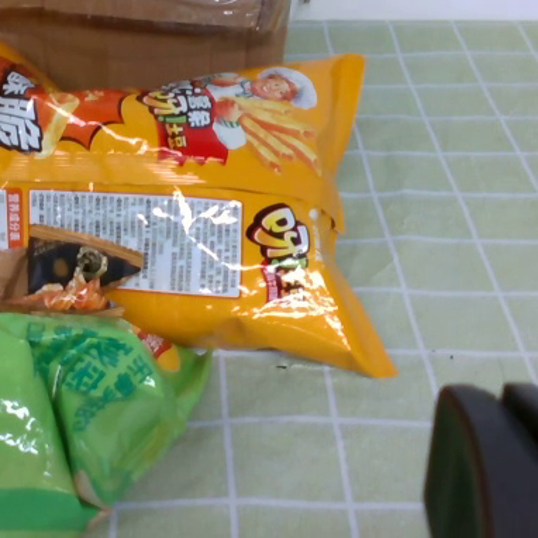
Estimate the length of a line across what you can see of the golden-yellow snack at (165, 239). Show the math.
Physical size ≈ 12.4 cm
Edges: (157, 335), (180, 82)
Size in pixels = √((180 - 157)² + (335 - 82)²) = 254 px
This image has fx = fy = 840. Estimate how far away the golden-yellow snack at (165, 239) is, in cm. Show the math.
Depth = focal length × physical size / size in pixels = 840 × 12.4 / 254 = 41.0 cm
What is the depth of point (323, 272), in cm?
39.1
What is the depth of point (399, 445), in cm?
37.2
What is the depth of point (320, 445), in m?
0.371
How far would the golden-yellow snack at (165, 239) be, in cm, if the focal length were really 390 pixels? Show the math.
Depth = focal length × physical size / size in pixels = 390 × 12.4 / 254 = 19.0 cm
